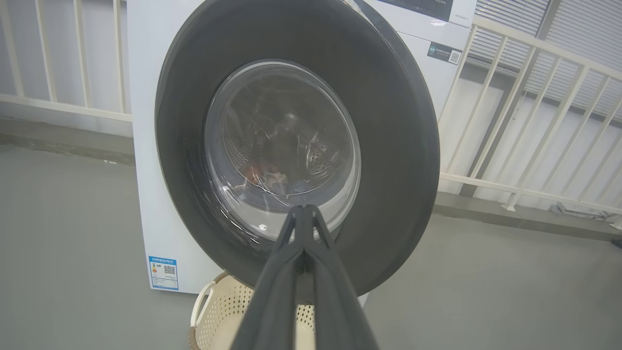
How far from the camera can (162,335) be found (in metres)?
0.506

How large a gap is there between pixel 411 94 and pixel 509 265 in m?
1.213

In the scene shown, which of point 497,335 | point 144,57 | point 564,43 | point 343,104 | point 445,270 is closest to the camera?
point 343,104

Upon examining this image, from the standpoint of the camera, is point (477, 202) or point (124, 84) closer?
point (124, 84)

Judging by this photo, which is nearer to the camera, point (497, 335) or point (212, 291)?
point (212, 291)

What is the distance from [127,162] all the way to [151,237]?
72.4cm

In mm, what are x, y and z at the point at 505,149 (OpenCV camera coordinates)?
(1198, -134, 1429)

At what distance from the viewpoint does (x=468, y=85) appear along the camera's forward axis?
1.268m

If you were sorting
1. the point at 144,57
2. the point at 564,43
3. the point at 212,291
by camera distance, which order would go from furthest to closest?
the point at 564,43, the point at 212,291, the point at 144,57

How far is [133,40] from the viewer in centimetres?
36.8

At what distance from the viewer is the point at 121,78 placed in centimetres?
104.4

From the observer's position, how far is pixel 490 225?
1.389 m

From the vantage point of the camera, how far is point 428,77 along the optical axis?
16.93 inches

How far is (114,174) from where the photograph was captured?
3.188 ft

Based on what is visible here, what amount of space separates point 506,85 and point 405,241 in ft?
4.920

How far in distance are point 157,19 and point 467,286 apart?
115.3cm

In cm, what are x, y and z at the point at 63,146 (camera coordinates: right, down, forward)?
(-105.5, -11.0, 96.4)

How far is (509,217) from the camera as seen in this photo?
4.658ft

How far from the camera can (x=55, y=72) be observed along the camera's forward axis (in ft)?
3.334

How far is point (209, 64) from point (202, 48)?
2.3 centimetres

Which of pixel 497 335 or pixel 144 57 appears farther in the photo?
pixel 497 335

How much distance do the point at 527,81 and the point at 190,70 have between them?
1.707 meters

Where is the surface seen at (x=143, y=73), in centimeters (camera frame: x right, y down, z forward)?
(-28.1, -16.6, 38.8)
